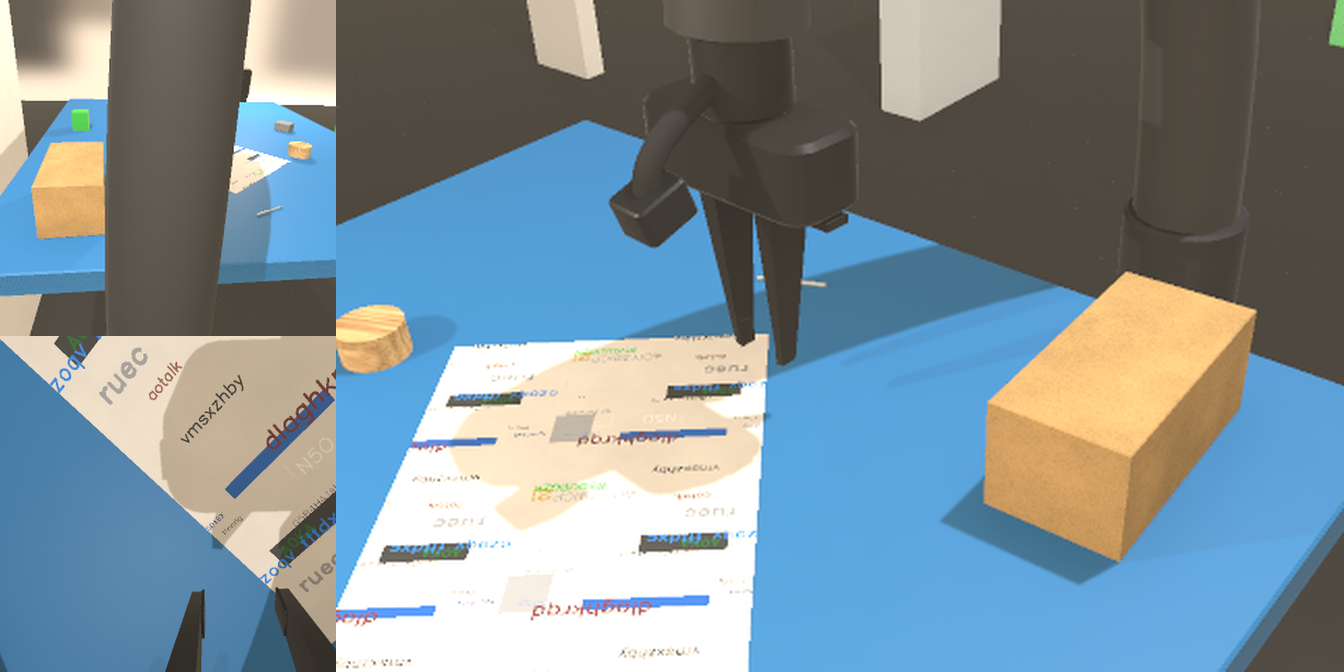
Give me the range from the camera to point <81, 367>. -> approximately 5.9 inches
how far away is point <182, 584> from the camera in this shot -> approximately 6.6 inches
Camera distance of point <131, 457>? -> approximately 6.1 inches
